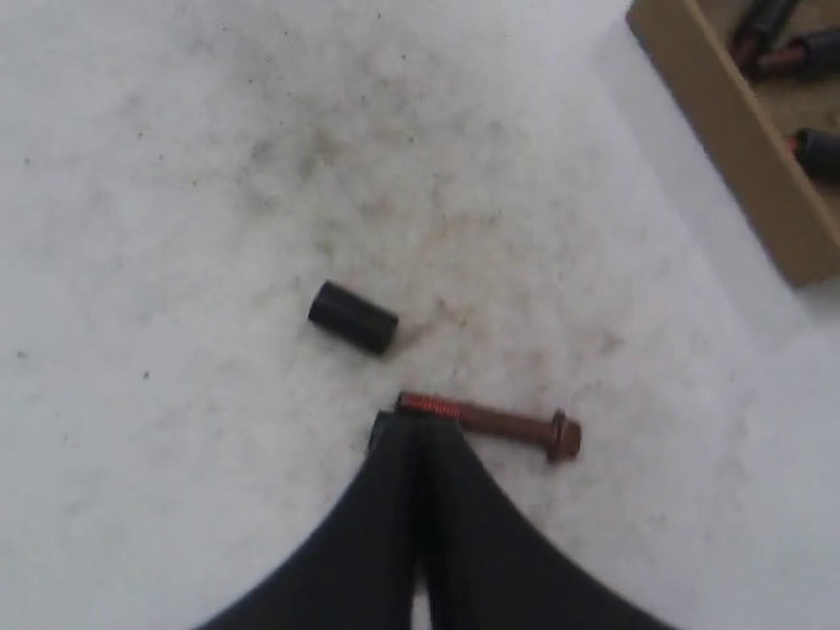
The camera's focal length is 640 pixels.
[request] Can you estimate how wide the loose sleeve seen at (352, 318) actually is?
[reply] 1.7 cm
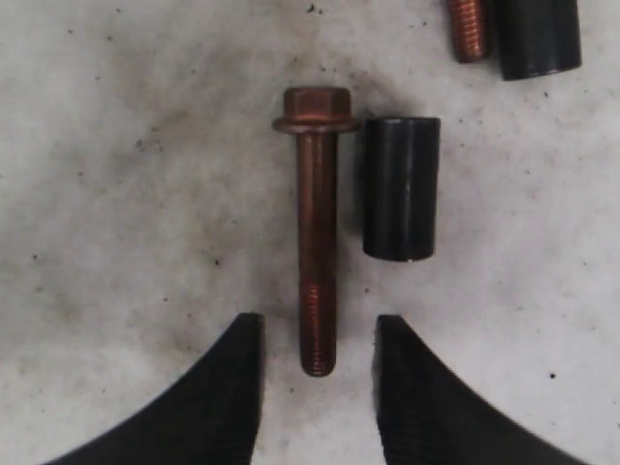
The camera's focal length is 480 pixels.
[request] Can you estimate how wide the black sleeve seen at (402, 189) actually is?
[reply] 1.7 cm
